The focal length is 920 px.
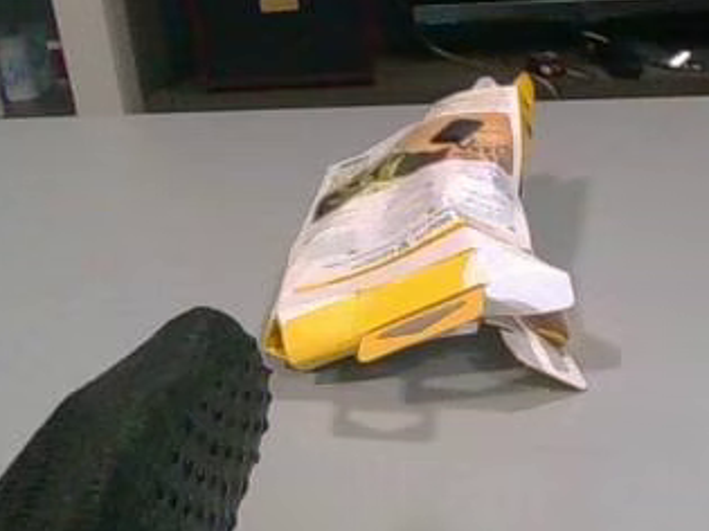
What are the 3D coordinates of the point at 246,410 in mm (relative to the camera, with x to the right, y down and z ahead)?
(-11, 15, 98)

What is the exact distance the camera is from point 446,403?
1.072 ft

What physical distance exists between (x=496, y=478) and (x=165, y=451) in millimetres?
223

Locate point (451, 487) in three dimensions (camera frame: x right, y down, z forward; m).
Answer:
(0.031, 0.069, 0.283)

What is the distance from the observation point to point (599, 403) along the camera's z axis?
31.7 cm

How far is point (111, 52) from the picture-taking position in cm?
121.3

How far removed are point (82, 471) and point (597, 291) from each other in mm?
352

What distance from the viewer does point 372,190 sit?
40.3 centimetres

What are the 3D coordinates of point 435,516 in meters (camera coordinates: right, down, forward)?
(0.025, 0.075, 0.271)

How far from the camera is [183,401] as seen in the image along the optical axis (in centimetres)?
8.2

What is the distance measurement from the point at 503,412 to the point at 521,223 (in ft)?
0.247

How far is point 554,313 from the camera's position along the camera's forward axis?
0.334 metres

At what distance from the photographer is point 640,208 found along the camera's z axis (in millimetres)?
481

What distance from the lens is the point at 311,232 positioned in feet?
1.306

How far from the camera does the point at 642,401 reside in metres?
0.315

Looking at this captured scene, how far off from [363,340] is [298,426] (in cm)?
3.7

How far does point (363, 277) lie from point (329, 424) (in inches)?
2.22

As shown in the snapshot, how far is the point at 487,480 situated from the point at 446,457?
0.018 metres
